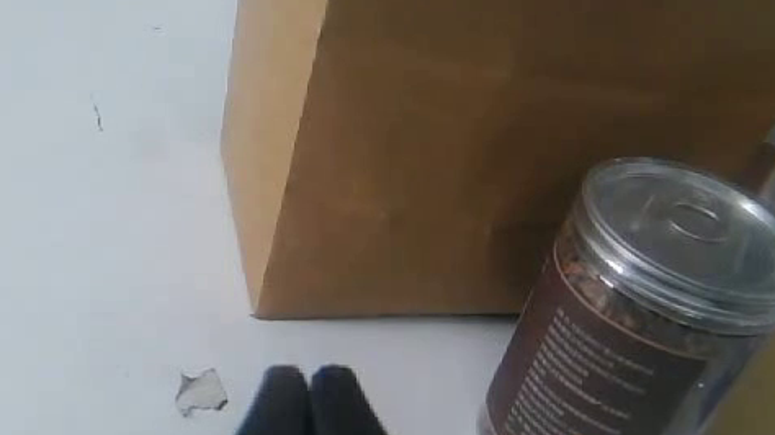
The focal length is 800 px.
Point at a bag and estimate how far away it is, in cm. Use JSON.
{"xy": [512, 69], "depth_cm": 29.2}
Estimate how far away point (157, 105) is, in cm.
50.4
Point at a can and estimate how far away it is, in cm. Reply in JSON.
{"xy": [643, 336], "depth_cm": 25.2}
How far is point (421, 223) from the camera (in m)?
0.335
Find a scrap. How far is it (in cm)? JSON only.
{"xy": [203, 391], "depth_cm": 32.5}
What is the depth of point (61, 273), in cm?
36.5
